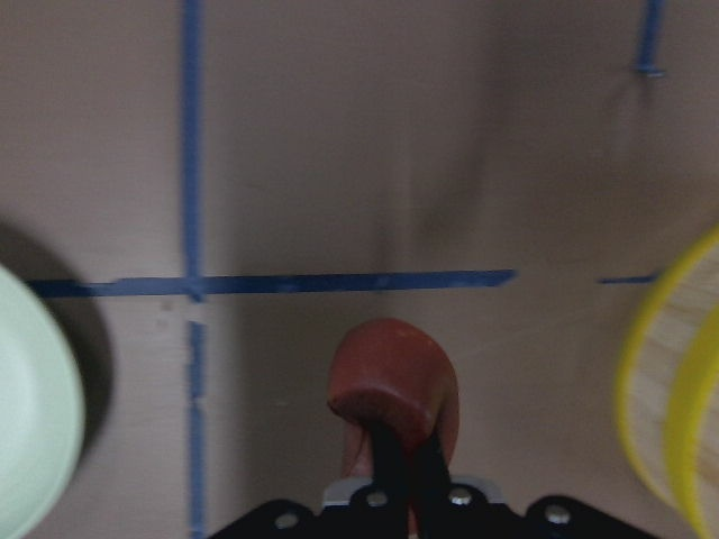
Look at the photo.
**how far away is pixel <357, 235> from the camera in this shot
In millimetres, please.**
299 mm

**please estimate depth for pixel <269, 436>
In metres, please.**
0.320 m

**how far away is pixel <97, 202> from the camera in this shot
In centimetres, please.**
28.4 cm

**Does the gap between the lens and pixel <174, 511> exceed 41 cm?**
no

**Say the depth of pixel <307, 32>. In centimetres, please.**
27.5 cm

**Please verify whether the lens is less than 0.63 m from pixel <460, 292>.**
yes

